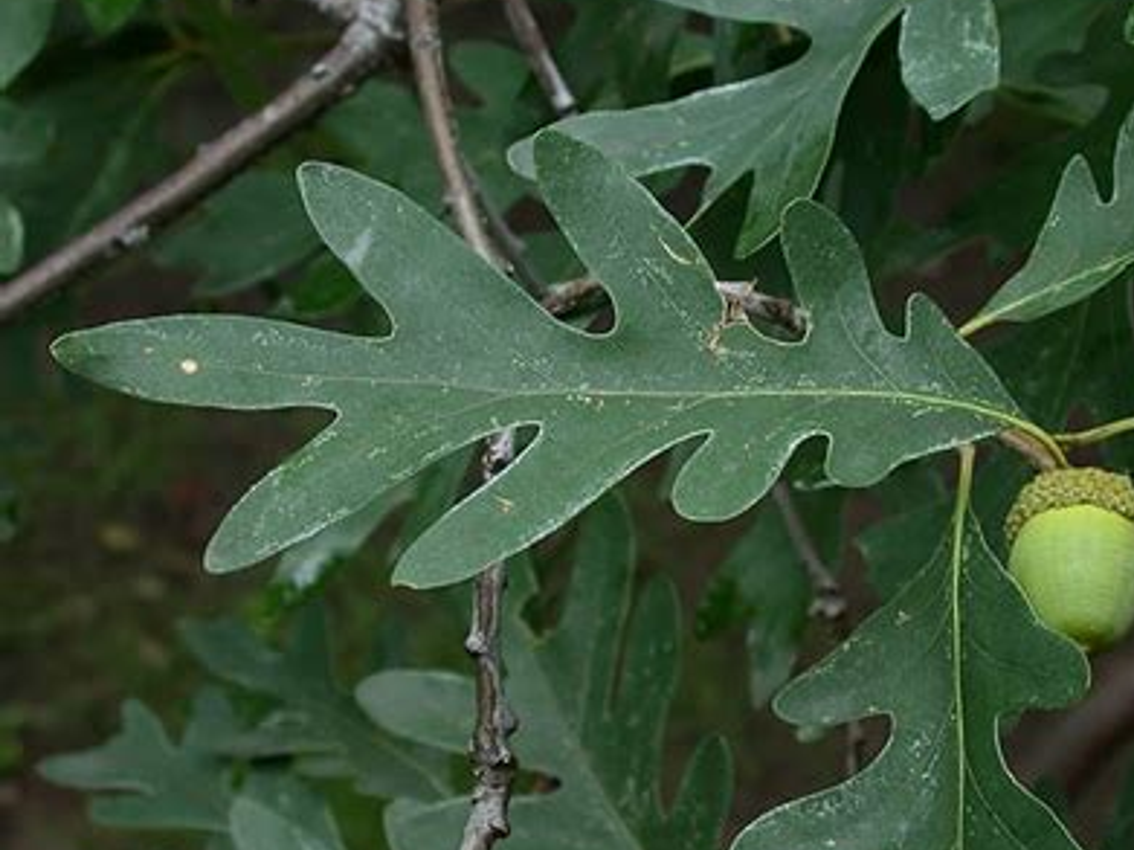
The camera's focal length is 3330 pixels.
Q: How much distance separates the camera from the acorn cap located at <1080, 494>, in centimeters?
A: About 41.7 centimeters
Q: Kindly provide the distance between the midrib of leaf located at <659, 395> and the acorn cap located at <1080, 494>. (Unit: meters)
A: About 0.055 meters
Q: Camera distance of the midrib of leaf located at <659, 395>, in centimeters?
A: About 40.7 centimeters
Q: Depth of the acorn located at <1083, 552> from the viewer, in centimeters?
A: About 40.8 centimeters
